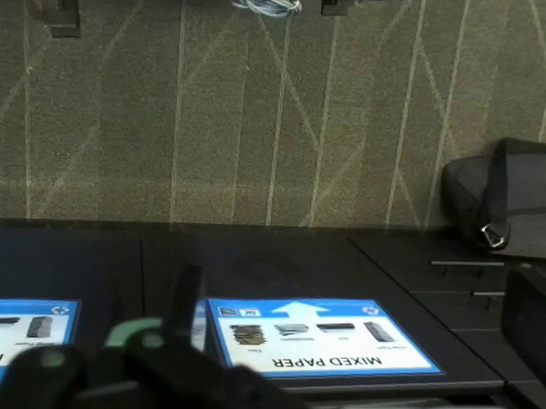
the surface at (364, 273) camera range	3.5 feet.
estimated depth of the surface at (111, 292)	2.8 feet.
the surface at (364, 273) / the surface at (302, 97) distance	1.4 feet.
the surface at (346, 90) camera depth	4.1 feet.
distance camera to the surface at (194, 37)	3.8 feet.
